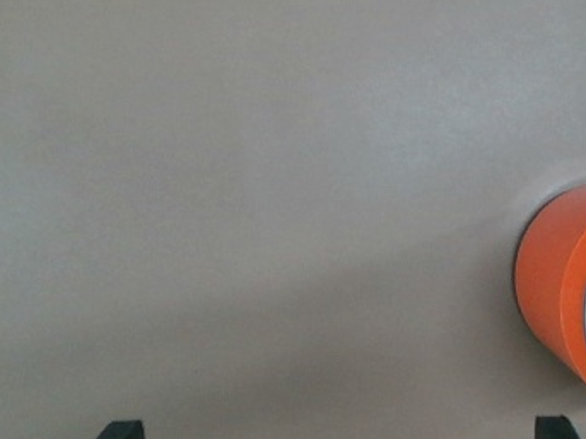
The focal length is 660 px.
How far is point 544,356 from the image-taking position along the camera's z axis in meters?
0.637

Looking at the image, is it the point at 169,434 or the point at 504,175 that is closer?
the point at 504,175

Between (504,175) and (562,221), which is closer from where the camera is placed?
(562,221)

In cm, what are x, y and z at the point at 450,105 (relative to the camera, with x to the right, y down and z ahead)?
(15.4, -11.2, 63.1)

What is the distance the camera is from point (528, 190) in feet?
2.055

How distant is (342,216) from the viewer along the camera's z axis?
65.5 centimetres

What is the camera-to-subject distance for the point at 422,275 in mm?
648

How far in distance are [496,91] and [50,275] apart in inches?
18.90

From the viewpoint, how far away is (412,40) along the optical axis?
0.632 meters

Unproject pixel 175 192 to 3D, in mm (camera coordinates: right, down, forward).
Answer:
(-115, -28, 677)

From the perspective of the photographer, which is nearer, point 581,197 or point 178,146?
point 581,197

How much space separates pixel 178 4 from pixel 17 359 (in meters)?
0.391

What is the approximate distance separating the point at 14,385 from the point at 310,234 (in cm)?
33.6

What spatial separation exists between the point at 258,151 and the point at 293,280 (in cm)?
13.3

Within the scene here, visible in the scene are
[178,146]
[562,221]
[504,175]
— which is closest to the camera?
[562,221]

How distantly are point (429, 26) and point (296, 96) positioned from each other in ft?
0.485

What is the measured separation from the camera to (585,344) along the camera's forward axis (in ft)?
1.463

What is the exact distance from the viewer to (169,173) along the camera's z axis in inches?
26.64

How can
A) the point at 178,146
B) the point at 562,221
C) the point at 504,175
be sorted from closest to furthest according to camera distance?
1. the point at 562,221
2. the point at 504,175
3. the point at 178,146

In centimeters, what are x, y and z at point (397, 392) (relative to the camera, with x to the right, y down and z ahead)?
(10.5, 17.2, 66.0)

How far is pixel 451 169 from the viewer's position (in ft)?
2.086

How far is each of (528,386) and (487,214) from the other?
0.583 feet

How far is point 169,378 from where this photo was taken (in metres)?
0.692
